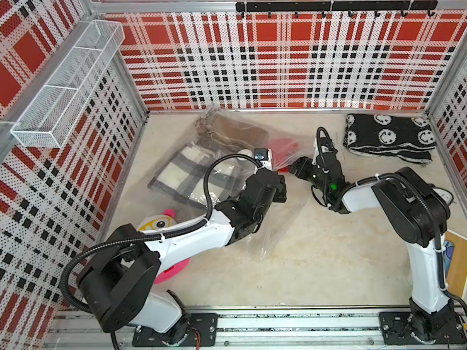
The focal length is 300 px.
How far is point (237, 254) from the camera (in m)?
0.869
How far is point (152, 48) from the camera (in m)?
1.050
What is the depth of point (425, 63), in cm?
111.0
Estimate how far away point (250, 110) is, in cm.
131.1
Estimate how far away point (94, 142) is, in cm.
95.6
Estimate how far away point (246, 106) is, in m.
1.290
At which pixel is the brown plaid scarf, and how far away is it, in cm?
(214, 129), 109.8 cm
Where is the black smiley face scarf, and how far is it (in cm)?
(412, 138), 107.7 cm
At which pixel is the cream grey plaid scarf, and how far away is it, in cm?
(185, 175), 96.9 cm
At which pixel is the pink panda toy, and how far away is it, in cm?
(168, 217), 88.5 cm
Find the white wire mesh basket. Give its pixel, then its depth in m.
(44, 123), 0.692 m
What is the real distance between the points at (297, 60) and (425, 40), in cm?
44.2
